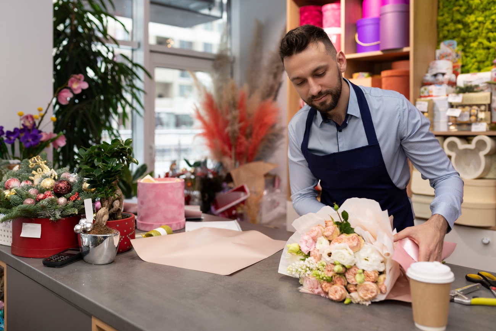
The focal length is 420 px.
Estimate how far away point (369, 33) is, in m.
2.71
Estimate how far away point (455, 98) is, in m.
2.39
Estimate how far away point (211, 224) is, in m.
1.80
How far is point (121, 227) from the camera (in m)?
1.44
